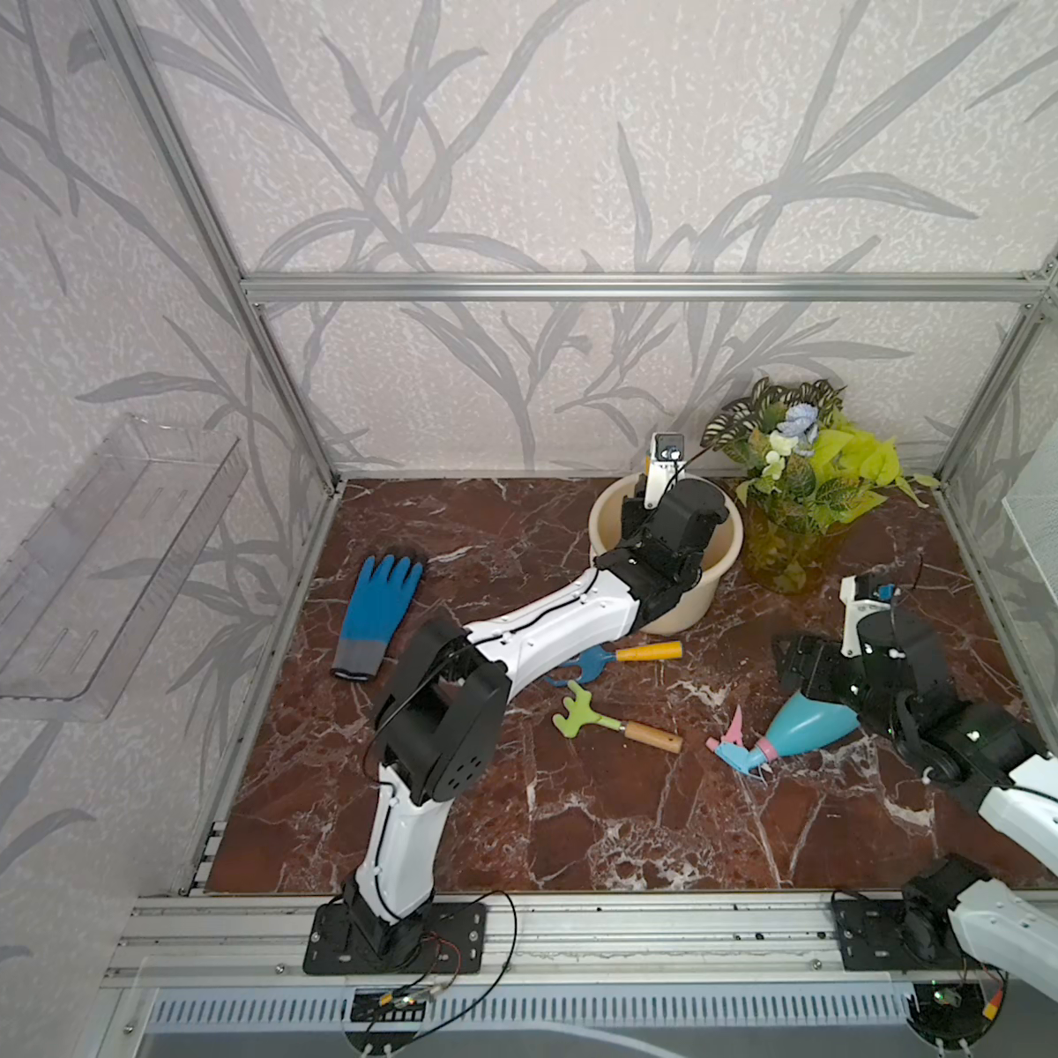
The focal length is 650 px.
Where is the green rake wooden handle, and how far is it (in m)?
(580, 711), 0.929 m
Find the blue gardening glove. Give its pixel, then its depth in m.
(379, 599), 1.045 m
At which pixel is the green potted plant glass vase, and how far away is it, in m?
(809, 473), 0.938 m
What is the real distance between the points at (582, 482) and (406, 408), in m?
0.344
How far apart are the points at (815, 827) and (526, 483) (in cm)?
74.0
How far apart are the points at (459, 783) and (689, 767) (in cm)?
44.2
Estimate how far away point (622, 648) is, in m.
0.994
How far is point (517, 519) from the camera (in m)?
1.164
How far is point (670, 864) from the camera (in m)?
0.804
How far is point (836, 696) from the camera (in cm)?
68.9
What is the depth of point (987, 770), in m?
0.519
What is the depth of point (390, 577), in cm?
106.4
